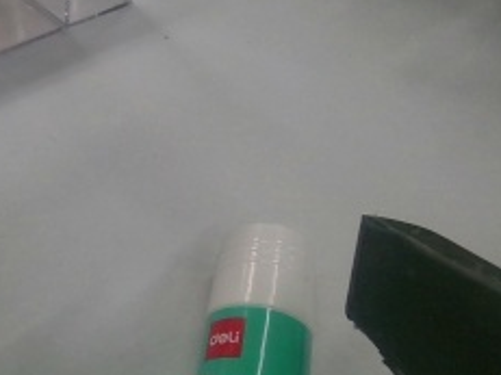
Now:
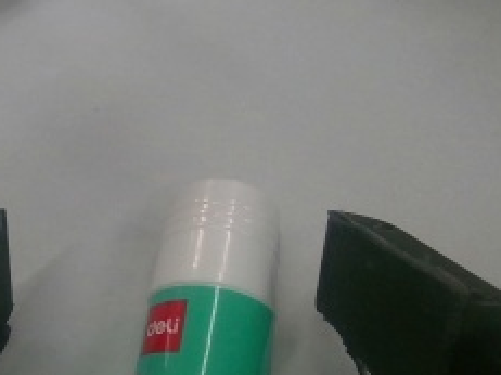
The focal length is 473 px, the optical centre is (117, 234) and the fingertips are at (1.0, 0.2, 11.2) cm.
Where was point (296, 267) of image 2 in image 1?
[323, 301]
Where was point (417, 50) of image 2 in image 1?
[429, 124]
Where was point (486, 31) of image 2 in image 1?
[489, 111]
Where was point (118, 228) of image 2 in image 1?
[173, 258]
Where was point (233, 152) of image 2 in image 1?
[270, 201]
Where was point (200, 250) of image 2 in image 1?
[253, 279]
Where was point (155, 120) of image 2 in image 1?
[204, 169]
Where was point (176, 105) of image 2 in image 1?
[222, 157]
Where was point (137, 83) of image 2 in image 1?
[189, 136]
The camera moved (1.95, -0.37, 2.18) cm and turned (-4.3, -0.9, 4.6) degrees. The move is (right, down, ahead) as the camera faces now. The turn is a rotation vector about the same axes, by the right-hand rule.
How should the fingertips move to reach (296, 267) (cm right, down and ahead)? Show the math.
In image 1: (323, 301)
Lens distortion: small
Corrected for the turn = (323, 301) rotated by (4.3, 0.9, -4.6) degrees = (334, 248)
Shift in x = 334 − 296 = 38 px
Pixels from centre = 334 − 117 = 217 px
Depth = (focal length × move right − pixels from centre × move ahead) / shift = (473 × 1.95 − 217 × 2.18) / 38 = (922.35 − 473.06) / 38 = 449.29 / 38 = 11.8 cm
Right of the camera = (x − centre x) × depth / focal length = (296 − 117) × 11.8 / 473 = 4.5 cm
Down from the camera = (y − centre y) × depth / focal length = (267 − 234) × 11.8 / 473 = 0.8 cm
From the fingertips = (right, down, depth) − fingertips = (4.5, 0.8, 11.8) − (1.0, 0.2, 11.2) = (3.5, 0.6, 0.6) cm
Is that point where the fingertips would close? maybe
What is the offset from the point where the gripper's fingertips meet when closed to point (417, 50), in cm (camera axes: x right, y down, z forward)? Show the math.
In image 1: (429, 124)
Lens distortion: small, but the parallax is too slight for a reliable depth
Estimated depth ≈ 16.4 cm
Right of the camera ≈ 10.5 cm
Down from the camera ≈ -6.5 cm
From the fingertips = (right, down, depth) − fingertips = (10.5, -6.5, 16.4) − (1.0, 0.2, 11.2) = (9.5, -6.7, 5.2) cm
Is that point where the fingertips would close? no
